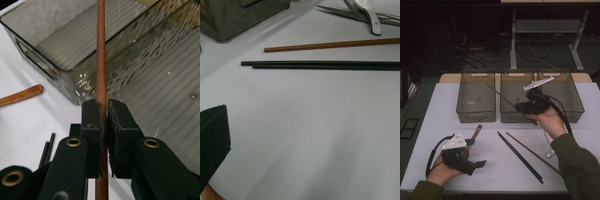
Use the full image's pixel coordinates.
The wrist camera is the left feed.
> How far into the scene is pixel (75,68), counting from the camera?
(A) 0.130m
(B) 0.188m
(B) 0.188m
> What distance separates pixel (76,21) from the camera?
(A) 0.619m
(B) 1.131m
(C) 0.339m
(C) 0.339m
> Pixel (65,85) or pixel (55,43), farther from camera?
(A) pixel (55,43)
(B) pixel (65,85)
(A) pixel (55,43)
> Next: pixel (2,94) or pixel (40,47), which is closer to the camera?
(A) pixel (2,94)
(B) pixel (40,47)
(A) pixel (2,94)
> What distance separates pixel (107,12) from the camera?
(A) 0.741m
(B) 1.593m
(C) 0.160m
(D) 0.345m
(D) 0.345m
